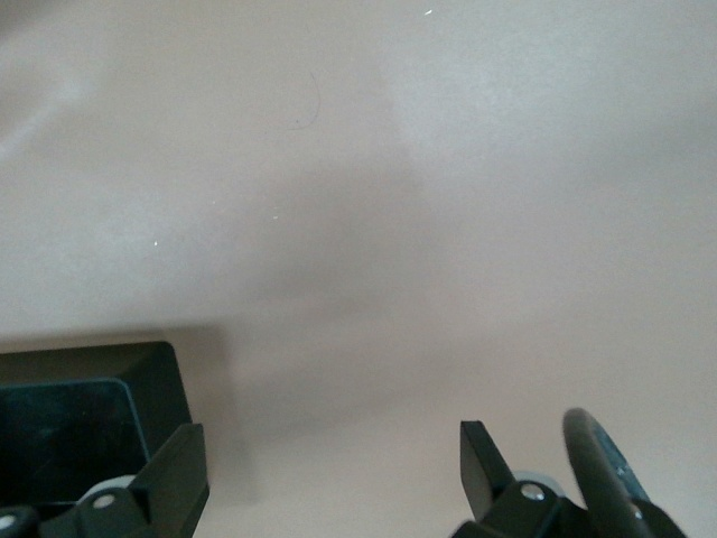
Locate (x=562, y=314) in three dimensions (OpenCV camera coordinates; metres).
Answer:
(0.215, 0.047, 0.461)

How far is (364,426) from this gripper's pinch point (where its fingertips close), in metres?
0.379

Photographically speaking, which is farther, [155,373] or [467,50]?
[155,373]

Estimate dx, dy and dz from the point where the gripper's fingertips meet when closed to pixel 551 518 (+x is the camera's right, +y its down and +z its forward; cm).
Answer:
(5.3, -0.4, -6.8)

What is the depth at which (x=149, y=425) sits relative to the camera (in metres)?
0.432

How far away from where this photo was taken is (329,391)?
512 mm

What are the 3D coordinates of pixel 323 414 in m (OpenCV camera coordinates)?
(-0.046, 0.173, 0.521)

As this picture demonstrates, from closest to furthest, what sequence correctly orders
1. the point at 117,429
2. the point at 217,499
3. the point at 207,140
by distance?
the point at 207,140 → the point at 117,429 → the point at 217,499

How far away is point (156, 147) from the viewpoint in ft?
1.472

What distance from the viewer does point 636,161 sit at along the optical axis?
412 mm

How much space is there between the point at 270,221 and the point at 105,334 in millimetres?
254

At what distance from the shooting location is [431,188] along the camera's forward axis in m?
0.436

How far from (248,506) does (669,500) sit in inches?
20.57

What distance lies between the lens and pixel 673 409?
480 millimetres

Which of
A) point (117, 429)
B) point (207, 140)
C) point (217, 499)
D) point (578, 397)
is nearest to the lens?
point (207, 140)

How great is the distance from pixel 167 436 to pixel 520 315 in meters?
0.402

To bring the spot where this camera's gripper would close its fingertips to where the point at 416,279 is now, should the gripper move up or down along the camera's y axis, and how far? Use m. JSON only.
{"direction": "up", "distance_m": 0.050}

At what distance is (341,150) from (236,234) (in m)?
0.144

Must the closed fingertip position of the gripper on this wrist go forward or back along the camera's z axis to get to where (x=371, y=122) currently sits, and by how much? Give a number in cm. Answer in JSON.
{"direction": "forward", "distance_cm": 26.0}

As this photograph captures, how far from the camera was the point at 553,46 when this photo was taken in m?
0.391

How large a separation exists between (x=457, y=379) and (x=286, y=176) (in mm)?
293

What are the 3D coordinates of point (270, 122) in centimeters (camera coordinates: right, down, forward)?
(-9.1, -14.8, 43.2)

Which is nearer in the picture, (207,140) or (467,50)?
(467,50)

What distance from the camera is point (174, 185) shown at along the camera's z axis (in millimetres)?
459

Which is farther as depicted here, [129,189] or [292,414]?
[292,414]

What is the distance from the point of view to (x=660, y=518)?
94mm

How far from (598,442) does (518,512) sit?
0.145 feet
